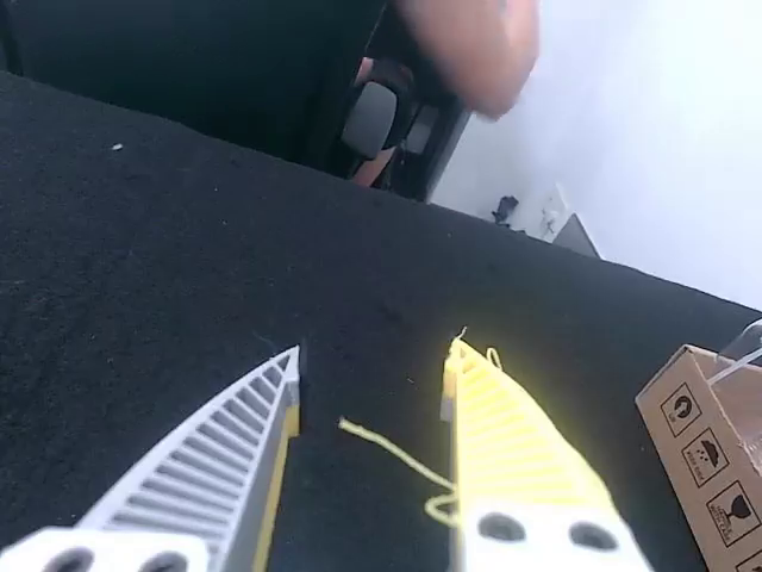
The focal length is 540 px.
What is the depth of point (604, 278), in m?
0.492
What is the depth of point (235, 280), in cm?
33.1
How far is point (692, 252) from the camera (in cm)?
112.2
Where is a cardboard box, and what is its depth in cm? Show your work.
Pixel: (705, 429)
Edges: (698, 348), (698, 543)
Apparent span = 543 − 348 = 195 px
Real span ≈ 10.5 cm
Distance from the camera = focal length × real span / apparent span = 540 × 10.5 / 195 = 29.1 cm
